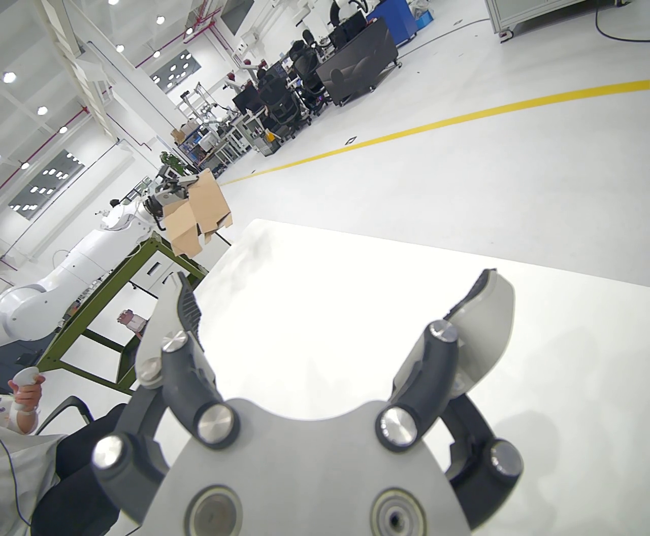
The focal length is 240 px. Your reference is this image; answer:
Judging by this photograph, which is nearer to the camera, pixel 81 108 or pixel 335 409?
pixel 335 409

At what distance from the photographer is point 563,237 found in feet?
2.630

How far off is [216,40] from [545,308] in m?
8.048

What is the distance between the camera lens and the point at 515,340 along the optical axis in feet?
0.698

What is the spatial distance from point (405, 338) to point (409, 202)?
4.251ft

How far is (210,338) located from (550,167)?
1.466m

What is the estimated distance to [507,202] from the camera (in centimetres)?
103.7

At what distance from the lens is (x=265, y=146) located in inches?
151.51

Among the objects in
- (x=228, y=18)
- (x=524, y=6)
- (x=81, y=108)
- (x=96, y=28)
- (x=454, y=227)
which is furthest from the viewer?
(x=228, y=18)

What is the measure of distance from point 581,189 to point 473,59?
2199 mm

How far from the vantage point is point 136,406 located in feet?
0.226

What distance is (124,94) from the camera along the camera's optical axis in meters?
3.855

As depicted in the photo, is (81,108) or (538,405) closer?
(538,405)

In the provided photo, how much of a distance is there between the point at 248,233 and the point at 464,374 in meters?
0.788

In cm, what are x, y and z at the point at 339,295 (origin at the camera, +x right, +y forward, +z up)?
(2.6, 38.9, -6.9)

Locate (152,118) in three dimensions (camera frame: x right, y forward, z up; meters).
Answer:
(-3.106, 4.187, 2.418)

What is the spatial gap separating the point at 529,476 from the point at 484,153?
5.164 ft

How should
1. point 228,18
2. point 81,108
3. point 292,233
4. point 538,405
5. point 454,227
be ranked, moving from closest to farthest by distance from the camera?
point 538,405
point 292,233
point 454,227
point 81,108
point 228,18

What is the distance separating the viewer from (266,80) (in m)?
3.208

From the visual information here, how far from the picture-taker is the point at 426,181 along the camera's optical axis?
146.2cm

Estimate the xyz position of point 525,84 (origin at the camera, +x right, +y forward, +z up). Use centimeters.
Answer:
(136.8, 151.0, 113.1)

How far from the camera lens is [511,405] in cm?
18.6

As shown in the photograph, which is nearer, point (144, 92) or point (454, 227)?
point (454, 227)
